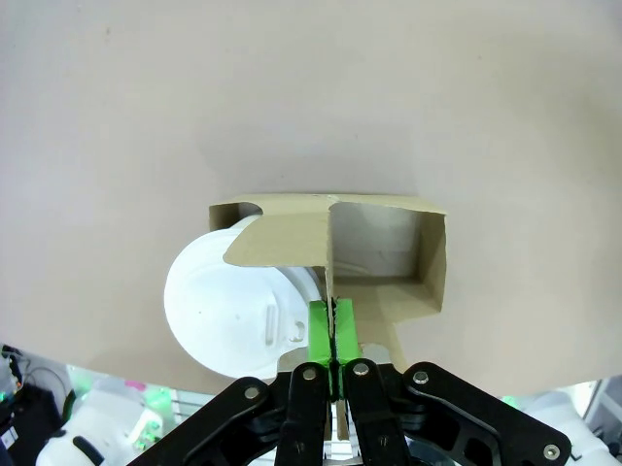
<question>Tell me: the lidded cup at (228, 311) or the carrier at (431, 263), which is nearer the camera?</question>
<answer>lidded cup</answer>
